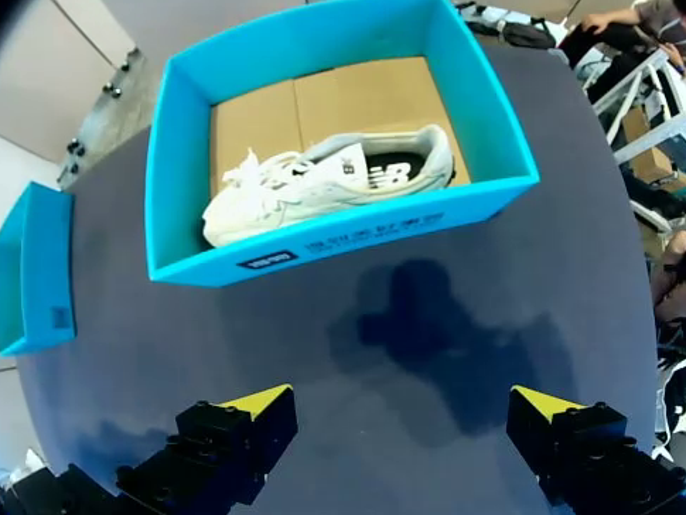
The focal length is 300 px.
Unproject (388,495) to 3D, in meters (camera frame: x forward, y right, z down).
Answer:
(0.315, 0.046, 0.331)

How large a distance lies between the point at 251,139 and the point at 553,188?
0.450 m

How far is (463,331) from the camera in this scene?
33.8 cm

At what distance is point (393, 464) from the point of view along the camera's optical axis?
32.2 centimetres

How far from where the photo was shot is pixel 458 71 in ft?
0.977

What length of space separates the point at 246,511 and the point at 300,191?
0.478 metres

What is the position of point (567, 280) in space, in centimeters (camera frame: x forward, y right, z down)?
(33.0, 31.2, 2.8)

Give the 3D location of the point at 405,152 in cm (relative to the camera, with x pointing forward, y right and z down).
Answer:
(31.8, 6.6, -12.1)

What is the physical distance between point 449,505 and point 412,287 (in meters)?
0.333

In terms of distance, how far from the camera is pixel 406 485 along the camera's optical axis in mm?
315

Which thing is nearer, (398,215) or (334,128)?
(398,215)

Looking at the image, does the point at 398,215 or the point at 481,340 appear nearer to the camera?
the point at 398,215

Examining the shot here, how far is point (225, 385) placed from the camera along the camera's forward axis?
36.1 cm

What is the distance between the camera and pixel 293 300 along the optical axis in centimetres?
36.6

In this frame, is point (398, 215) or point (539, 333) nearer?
point (398, 215)

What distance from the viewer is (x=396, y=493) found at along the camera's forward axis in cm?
31.5

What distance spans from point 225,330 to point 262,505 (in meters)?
0.281

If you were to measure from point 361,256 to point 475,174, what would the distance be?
7.03 inches

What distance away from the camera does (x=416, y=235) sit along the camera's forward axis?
36.1cm

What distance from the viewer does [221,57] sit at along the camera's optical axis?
0.320m

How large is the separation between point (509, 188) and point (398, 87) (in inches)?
10.39
